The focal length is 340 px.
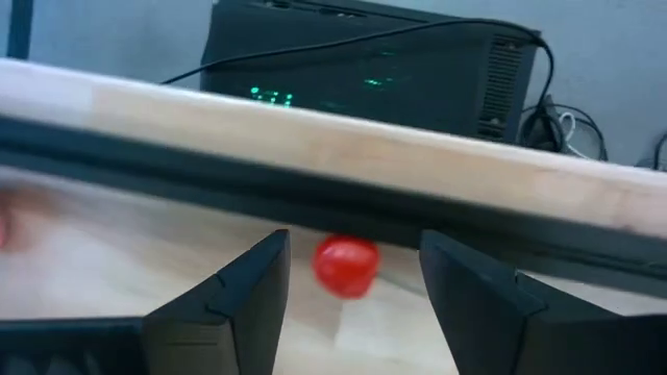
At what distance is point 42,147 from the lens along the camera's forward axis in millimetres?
137

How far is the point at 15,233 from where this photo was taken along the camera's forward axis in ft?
0.523

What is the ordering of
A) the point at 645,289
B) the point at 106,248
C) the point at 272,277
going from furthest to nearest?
the point at 106,248 → the point at 645,289 → the point at 272,277

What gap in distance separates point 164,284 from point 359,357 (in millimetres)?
94

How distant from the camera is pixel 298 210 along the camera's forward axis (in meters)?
0.130

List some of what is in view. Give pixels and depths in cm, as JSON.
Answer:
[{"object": "red cherry", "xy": [345, 265], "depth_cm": 12.8}]

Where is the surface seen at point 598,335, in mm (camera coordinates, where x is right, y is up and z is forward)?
(37, -20, 46)

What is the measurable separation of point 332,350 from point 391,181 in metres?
0.080

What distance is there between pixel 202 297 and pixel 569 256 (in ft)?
0.415

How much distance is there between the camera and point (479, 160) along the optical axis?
125 mm

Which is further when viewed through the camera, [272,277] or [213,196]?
[213,196]

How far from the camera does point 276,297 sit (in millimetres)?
85

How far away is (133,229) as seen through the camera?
15.4 centimetres

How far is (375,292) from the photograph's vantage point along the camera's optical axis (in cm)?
14.5

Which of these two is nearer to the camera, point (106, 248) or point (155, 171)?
point (155, 171)

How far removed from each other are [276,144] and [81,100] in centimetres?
8.7

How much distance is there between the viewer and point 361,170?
13.0 cm

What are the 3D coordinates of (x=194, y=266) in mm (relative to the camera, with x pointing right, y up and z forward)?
(-62, -35, 152)
